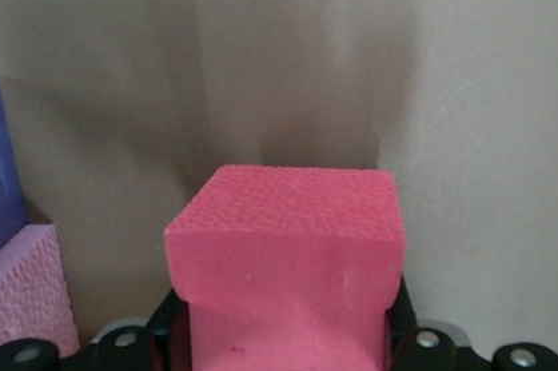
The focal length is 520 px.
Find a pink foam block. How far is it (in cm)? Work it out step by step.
Pixel: (286, 256)
Edge pixels: (184, 298), (393, 298)
Apparent size = 393 - 184 = 209 px
Actual size ≈ 5.2 cm
Depth = focal length * actual size / apparent size = 520 * 5.2 / 209 = 12.9 cm
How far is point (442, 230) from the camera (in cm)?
20.5
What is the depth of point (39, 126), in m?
0.188
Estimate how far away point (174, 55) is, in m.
0.181
